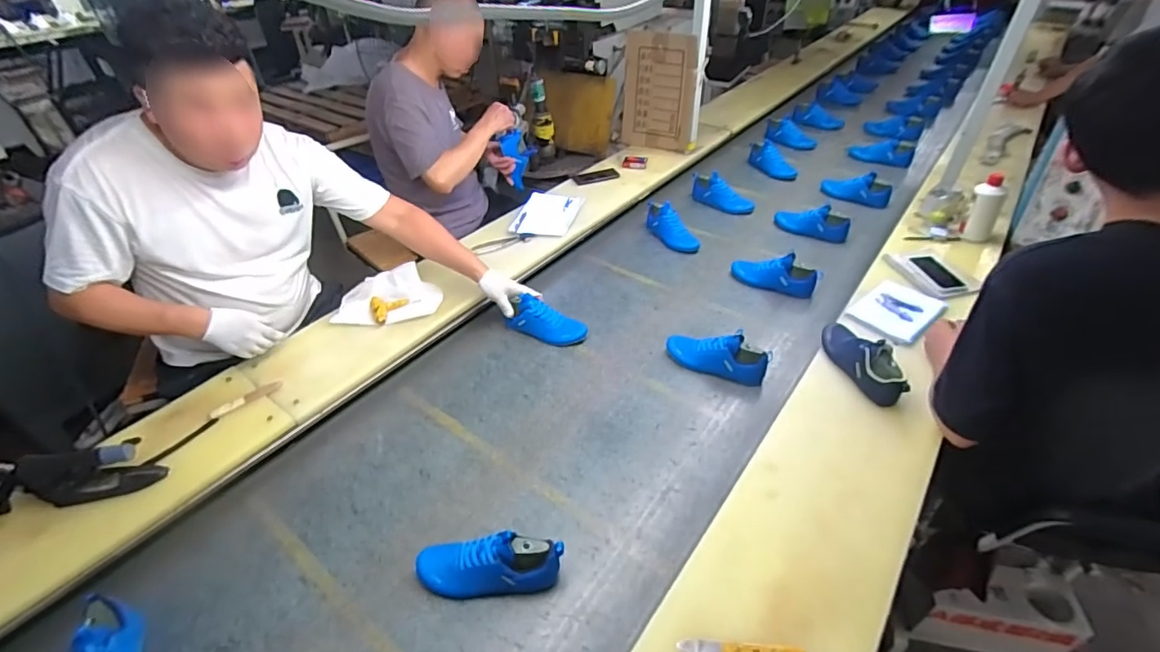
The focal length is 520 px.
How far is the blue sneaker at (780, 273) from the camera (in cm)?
145.2
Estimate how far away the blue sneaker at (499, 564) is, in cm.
81.9
